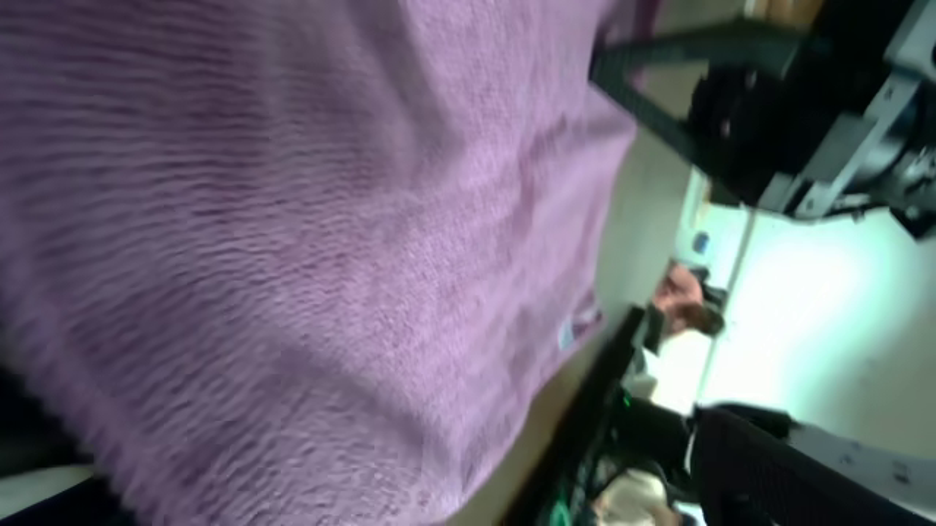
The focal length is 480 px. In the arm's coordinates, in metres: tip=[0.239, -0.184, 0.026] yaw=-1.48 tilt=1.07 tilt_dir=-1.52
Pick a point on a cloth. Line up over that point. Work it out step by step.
Cloth: pixel (307, 173)
Where the gripper would land: (325, 370)
Gap right in the picture ≈ 0.004 m
Gap up in the picture ≈ 0.046 m
Picture right, in the arm's axes = (cos(yaw), sin(yaw)) = (cos(-1.48), sin(-1.48)) = (0.091, -0.996)
Picture up, in the arm's axes = (-sin(yaw), cos(yaw)) = (0.996, 0.091)
Move = gap right · picture right + gap up · picture up = 0.004 · (0.091, -0.996) + 0.046 · (0.996, 0.091) = (0.046, 0.000) m
Goal = tip + move = (0.239, -0.184) + (0.046, 0.000) = (0.285, -0.184) m
Length of the move = √(0.046² + 0.000²) = 0.046 m
Lined up to begin with (within 0.02 m)? 0.046 ≥ 0.02, so no
